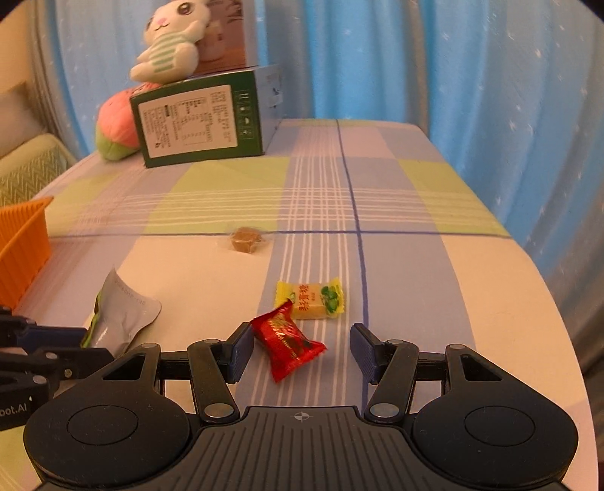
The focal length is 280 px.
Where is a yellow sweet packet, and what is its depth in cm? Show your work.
Pixel: (315, 300)
Edge pixels: (274, 301), (344, 297)
Size in pixels = √((344 - 274)² + (301 - 297)²) = 70 px
Physical size ≈ 4.6 cm
Depth = focal length · physical size / size in pixels = 280 · 4.6 / 70 = 18.4 cm
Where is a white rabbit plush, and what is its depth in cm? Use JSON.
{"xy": [170, 58], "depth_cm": 30.5}
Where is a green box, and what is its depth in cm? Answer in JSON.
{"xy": [227, 115], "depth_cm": 34.6}
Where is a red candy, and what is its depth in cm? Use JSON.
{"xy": [290, 350], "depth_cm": 15.1}
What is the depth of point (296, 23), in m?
0.434
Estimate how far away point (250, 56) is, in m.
0.417
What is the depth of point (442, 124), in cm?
54.3
